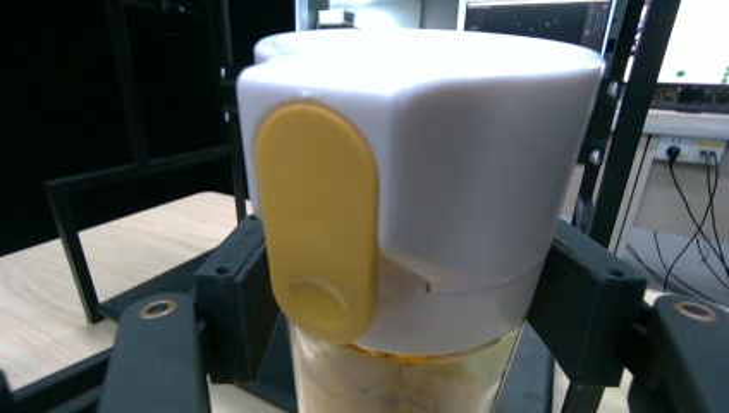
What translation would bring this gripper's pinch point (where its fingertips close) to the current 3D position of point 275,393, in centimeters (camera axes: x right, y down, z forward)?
(-7.1, 12.5, 15.1)

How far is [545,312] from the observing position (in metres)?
0.088

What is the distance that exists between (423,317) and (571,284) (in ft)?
0.115

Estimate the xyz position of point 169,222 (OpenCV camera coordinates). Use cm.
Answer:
(-29.1, 2.5, 55.7)

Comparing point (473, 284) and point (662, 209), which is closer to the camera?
point (473, 284)

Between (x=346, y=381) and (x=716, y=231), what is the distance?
1.510 meters

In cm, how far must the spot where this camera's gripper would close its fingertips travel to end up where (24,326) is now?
39.6

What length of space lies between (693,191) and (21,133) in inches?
75.81

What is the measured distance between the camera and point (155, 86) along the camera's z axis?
1.269 m

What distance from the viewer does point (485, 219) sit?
2.47 inches

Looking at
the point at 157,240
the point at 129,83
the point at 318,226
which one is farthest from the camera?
the point at 157,240

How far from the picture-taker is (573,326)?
8.0cm

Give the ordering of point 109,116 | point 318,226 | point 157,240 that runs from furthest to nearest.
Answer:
point 109,116 > point 157,240 > point 318,226

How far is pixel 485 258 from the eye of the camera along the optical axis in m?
0.067

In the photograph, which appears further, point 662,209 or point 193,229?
point 662,209

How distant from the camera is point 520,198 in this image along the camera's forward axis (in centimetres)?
6.4

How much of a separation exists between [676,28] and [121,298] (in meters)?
1.761

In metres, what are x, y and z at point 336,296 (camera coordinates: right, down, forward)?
(-0.005, 0.016, 0.065)

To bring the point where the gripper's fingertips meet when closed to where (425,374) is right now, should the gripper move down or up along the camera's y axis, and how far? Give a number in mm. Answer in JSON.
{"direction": "down", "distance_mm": 27}

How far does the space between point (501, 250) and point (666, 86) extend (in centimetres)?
172.2

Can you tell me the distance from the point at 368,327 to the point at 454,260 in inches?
0.79

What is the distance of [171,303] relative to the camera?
0.074 metres

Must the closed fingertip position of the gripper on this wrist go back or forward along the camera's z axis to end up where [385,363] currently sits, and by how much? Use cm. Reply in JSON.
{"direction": "back", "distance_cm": 3.8}

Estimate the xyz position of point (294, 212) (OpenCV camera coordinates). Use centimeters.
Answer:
(-1.1, 0.1, 6.1)

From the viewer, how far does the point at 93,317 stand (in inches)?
13.31

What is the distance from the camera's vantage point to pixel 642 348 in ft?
0.230

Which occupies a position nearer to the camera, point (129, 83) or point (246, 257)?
point (246, 257)
